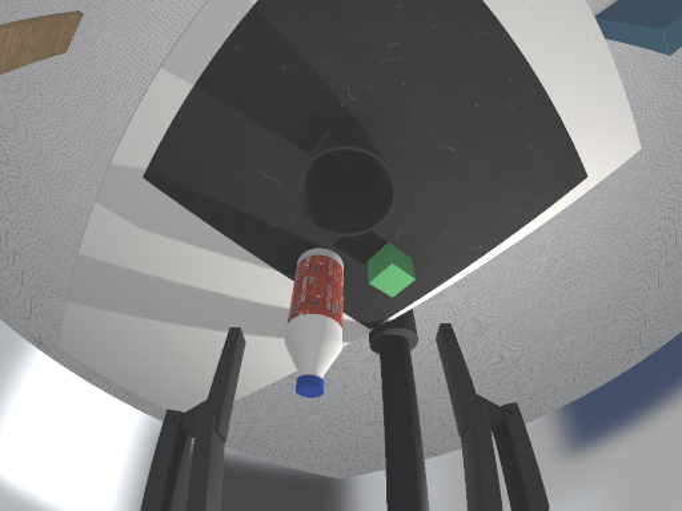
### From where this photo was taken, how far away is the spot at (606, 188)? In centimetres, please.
135.6cm

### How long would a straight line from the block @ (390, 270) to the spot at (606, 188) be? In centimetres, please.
173.2cm

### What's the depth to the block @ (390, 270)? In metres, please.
0.422m

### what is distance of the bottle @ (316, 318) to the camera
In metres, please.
0.359m

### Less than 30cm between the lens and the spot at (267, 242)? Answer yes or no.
no

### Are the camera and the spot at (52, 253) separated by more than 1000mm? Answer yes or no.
yes

